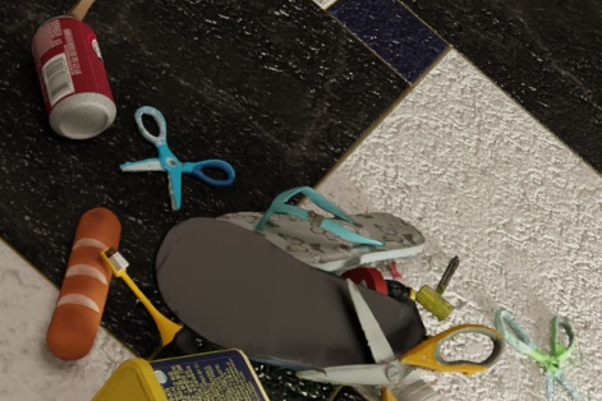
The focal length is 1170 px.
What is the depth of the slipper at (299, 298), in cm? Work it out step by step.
Opposite edges: (163, 237), (409, 349)
Physical span parallel to the image plane ≈ 24.8 cm
Apparent span = √((409 − 163)² + (349 − 237)²) = 270 px
Depth = focal length × physical span / apparent span = 1170 × 24.8 / 270 = 107.5 cm
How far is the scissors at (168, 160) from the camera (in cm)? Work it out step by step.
Opposite edges: (134, 111), (230, 185)
Physical span parallel to the image plane ≈ 12.1 cm
Apparent span = √((230 − 134)² + (185 − 111)²) = 121 px
Depth = focal length × physical span / apparent span = 1170 × 12.1 / 121 = 117.0 cm
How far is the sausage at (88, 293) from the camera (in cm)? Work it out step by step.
Opposite edges: (107, 208), (64, 360)
Physical span parallel to the image plane ≈ 13.5 cm
Apparent span = √((107 − 64)² + (360 − 208)²) = 158 px
Depth = focal length × physical span / apparent span = 1170 × 13.5 / 158 = 100.0 cm
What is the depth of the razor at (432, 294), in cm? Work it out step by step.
Opposite edges: (413, 299), (459, 258)
Physical span parallel to the image plane ≈ 6.7 cm
Apparent span = √((459 − 413)² + (299 − 258)²) = 62 px
Depth = focal length × physical span / apparent span = 1170 × 6.7 / 62 = 126.4 cm
